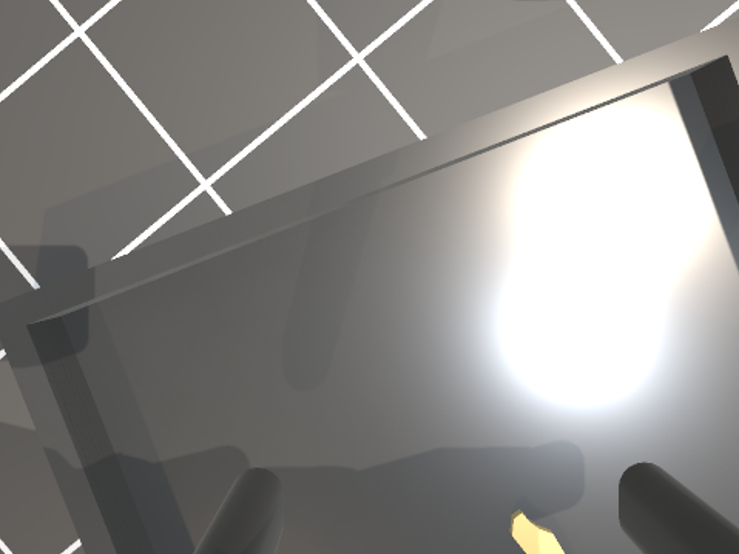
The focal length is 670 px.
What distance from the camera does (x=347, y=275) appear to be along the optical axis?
0.550ft

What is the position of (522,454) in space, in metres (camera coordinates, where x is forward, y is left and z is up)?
(0.171, -0.038, -0.044)

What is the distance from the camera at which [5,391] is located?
0.172 meters

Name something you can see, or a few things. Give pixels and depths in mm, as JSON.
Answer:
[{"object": "tray", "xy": [488, 363], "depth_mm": 169}]

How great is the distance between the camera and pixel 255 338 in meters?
0.169

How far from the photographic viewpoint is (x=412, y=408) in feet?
0.557

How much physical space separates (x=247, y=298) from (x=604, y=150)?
0.314 ft

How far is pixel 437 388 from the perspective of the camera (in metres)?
0.169

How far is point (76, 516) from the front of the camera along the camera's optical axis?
0.153 metres

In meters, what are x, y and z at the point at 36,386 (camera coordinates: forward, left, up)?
(0.152, 0.075, -0.025)

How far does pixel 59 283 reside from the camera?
150mm

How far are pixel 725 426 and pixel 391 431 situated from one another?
83 millimetres

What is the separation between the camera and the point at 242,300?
16.8 centimetres
